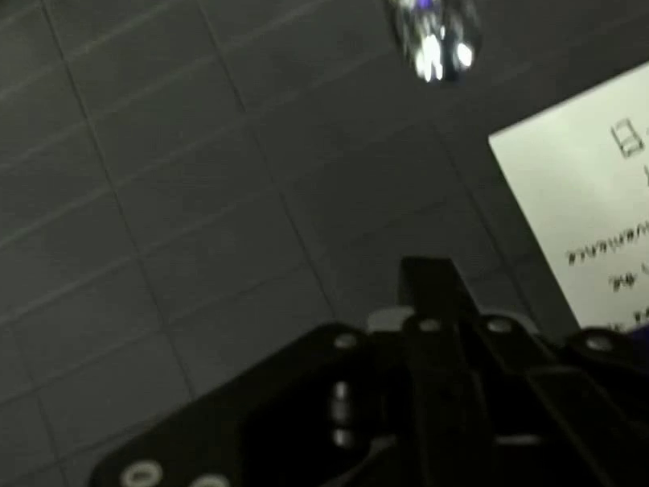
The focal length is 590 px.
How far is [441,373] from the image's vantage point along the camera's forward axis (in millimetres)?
102

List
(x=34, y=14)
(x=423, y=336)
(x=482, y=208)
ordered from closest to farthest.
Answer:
(x=423, y=336) < (x=482, y=208) < (x=34, y=14)

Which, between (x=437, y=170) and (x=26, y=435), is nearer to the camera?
(x=437, y=170)

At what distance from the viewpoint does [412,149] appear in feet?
1.10

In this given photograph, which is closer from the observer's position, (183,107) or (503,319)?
(503,319)

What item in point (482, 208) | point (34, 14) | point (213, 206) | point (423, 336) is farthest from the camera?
point (34, 14)

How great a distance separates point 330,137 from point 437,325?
0.23m

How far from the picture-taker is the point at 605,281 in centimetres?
30.3

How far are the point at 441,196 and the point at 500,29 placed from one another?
100 millimetres

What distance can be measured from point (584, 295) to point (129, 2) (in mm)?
331

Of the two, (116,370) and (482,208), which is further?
(116,370)

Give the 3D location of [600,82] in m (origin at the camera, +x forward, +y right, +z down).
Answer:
(0.315, 0.148, -0.086)

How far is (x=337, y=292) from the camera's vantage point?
33.5 centimetres

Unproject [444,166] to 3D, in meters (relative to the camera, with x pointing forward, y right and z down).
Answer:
(0.329, 0.067, -0.043)

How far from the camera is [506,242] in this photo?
31.7cm

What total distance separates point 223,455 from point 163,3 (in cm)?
35.8

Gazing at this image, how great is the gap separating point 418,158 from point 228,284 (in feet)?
0.44

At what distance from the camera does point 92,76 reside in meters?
0.39

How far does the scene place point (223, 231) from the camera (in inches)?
13.99

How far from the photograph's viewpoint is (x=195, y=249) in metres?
0.36

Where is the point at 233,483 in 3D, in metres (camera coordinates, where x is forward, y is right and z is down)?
(0.085, -0.013, 0.034)

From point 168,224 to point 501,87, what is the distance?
0.21 meters

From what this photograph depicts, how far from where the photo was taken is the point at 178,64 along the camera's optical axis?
1.227 feet
